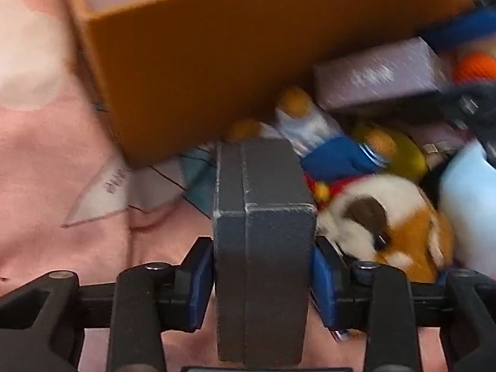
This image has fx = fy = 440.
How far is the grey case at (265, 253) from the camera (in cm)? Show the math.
True span ≈ 2.9 cm
Edge pixels: (214, 253), (311, 253)
Span in the image = 311 - 214 = 97 px
Depth = focal length × true span / span in the image = 440 × 2.9 / 97 = 13.2 cm
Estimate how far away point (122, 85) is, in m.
0.163
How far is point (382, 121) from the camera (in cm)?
22.6
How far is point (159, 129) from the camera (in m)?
0.203
